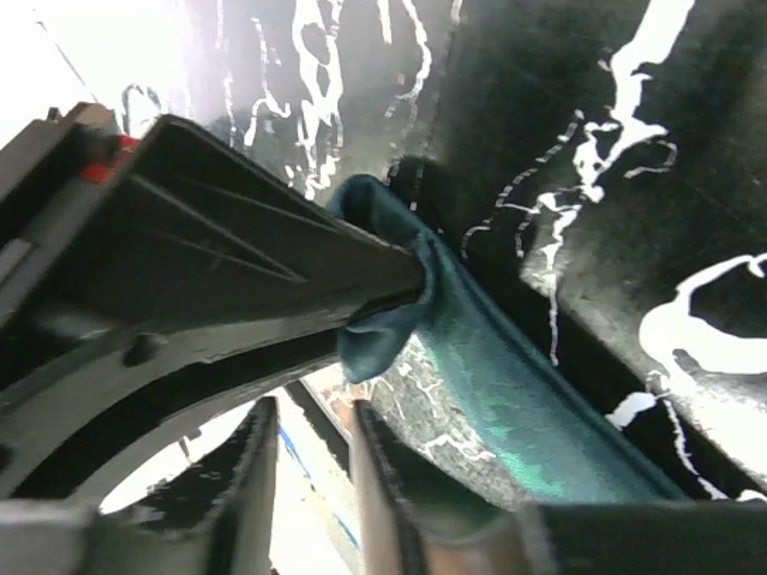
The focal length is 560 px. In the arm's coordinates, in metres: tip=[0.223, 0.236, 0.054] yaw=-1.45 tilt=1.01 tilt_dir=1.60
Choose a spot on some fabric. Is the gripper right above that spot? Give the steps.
Fabric: pixel (555, 442)
Spot straight below the gripper: (366, 380)
Gap right in the picture ≈ 0.044 m
Gap up in the picture ≈ 0.004 m
Picture right, in the arm's axes = (cos(yaw), sin(yaw)) = (cos(-1.45), sin(-1.45)) = (0.121, -0.993)
Picture up, in the arm's axes = (-sin(yaw), cos(yaw)) = (0.993, 0.121)
Move = gap right · picture right + gap up · picture up = 0.044 · (0.121, -0.993) + 0.004 · (0.993, 0.121) = (0.009, -0.043) m
Target = tip + move = (0.223, 0.236) + (0.009, -0.043) = (0.232, 0.193) m
Distance to move = √(0.009² + (-0.043)²) = 0.044 m
Lined up (within 0.02 m)? 0.044 ≥ 0.02, so no
